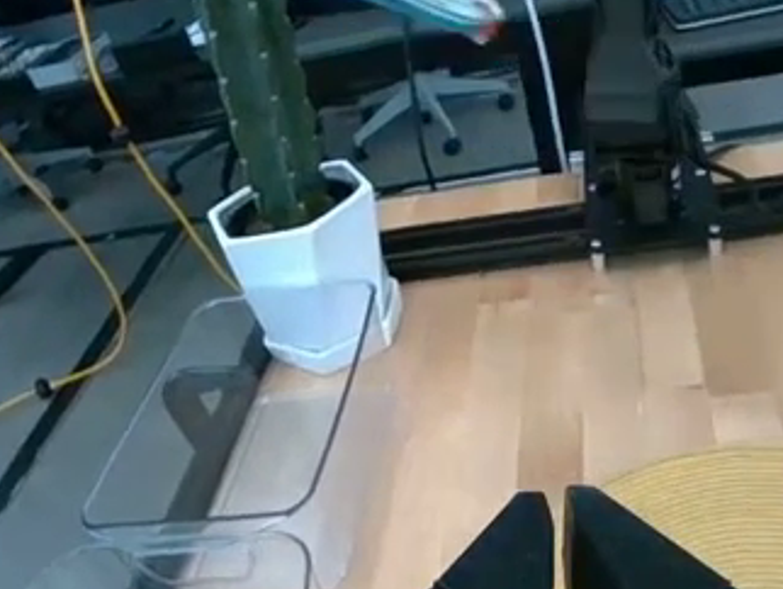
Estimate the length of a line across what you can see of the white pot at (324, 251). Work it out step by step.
Physical size ≈ 12.0 cm
Edges: (249, 298), (378, 239)
Size in the image = sqrt((378 - 249)^2 + (298 - 239)^2) = 142 px
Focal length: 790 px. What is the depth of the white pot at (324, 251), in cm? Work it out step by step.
Distance from the camera = focal length * physical size / size in the image = 790 * 12.0 / 142 = 66.8 cm
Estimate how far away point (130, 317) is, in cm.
276.5
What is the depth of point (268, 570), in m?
0.559
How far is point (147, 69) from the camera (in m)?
1.912
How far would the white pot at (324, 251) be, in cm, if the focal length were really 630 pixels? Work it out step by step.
Distance from the camera = focal length * physical size / size in the image = 630 * 12.0 / 142 = 53.2 cm
